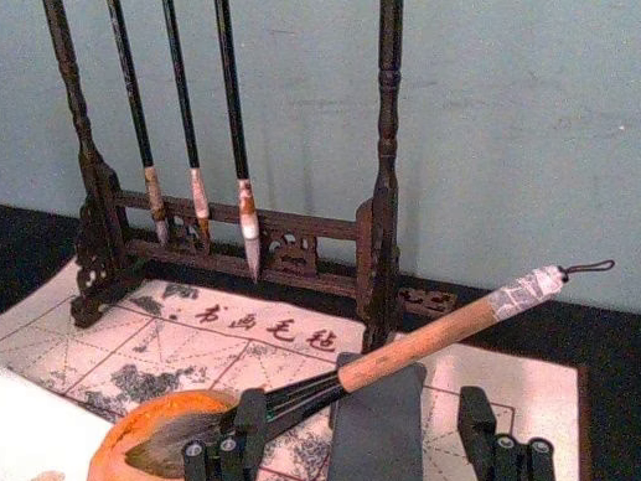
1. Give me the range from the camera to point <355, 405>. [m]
0.245 meters
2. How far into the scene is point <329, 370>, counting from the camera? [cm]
36.2 centimeters
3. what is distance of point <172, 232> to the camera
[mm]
405 millimeters
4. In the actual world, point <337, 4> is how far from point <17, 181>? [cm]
52.3 centimeters
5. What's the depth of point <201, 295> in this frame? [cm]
46.2 centimeters
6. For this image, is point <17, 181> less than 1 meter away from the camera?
yes
